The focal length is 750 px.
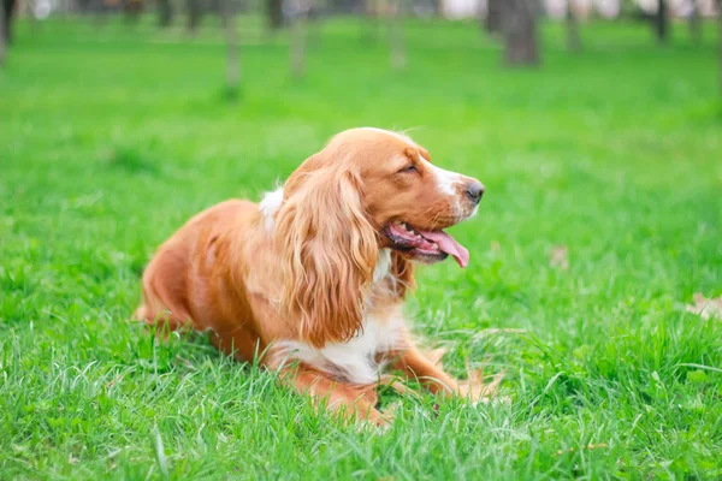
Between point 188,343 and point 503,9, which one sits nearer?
point 188,343

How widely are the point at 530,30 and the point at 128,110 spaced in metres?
13.5

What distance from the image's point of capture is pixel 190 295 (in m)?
3.72

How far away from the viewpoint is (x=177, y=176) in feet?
22.7

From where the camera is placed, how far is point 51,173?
6590 mm

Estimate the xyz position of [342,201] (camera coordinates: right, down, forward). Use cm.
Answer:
(-8, -16, 307)

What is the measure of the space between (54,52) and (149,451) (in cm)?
2436

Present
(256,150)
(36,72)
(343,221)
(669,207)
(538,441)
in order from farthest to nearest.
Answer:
(36,72), (256,150), (669,207), (343,221), (538,441)

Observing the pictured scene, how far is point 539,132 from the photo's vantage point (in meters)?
9.88

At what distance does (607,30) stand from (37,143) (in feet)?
113

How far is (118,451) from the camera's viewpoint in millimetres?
2467

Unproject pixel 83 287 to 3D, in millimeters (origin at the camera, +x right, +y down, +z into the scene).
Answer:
(-1523, 261, 4137)

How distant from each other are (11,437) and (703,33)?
4058 cm

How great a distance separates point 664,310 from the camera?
3.77 m

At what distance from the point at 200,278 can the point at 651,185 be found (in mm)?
4826

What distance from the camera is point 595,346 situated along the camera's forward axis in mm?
3316

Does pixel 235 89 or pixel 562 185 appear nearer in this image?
pixel 562 185

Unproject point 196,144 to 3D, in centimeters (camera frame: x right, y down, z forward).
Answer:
(-185, -108, 847)

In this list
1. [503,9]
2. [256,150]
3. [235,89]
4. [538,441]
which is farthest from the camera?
[503,9]

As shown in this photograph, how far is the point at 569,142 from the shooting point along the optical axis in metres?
9.13

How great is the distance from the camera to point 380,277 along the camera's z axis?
3.39 m

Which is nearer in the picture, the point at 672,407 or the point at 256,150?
the point at 672,407

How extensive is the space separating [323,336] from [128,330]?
1.02 m
